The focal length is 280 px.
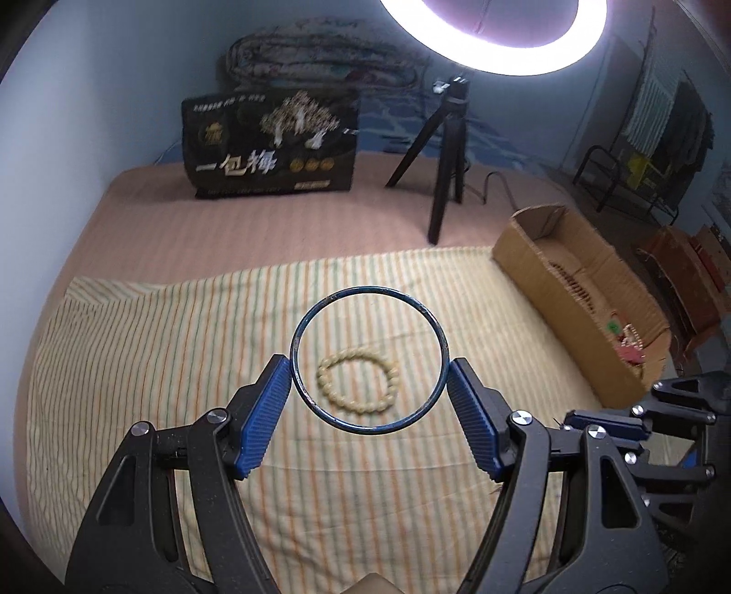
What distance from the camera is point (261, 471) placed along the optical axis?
6.22 inches

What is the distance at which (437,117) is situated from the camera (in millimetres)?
286

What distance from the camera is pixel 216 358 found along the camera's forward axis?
0.206 metres

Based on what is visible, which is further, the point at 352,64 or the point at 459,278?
the point at 352,64

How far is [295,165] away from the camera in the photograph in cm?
33.2

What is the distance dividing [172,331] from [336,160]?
279 mm

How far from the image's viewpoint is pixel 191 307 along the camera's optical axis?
0.231 metres

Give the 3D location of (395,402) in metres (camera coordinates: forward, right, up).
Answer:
(0.206, 0.023, -0.088)

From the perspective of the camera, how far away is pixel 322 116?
302 mm

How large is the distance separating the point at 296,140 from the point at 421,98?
965mm

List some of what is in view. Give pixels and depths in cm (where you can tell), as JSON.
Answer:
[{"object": "striped cloth", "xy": [136, 365], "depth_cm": 18.3}, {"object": "thin blue bangle", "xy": [436, 326]}, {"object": "cream bead bracelet", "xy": [322, 373]}, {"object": "ring light", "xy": [497, 41]}, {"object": "black printed bag", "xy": [270, 146], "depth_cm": 31.3}, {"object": "tripod", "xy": [445, 151], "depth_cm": 29.1}]

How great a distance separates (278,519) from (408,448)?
0.109 meters

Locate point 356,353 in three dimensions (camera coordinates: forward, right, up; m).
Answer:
(0.228, -0.008, -0.053)

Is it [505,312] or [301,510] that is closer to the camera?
[301,510]

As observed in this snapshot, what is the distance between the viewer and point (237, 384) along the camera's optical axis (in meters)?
0.196

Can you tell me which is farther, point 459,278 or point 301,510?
point 459,278

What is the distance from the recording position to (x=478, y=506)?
0.153 meters

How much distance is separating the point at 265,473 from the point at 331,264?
202 mm
